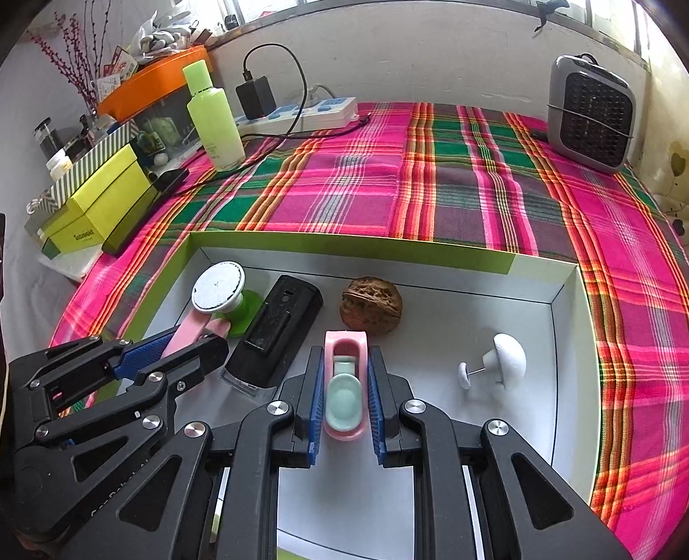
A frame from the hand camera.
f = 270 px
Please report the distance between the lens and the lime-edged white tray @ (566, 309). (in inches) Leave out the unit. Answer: 4.1
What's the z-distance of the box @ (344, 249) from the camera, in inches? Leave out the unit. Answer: 5.6
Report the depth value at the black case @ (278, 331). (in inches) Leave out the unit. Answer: 4.9
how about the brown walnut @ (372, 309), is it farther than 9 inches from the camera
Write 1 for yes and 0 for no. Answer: 0
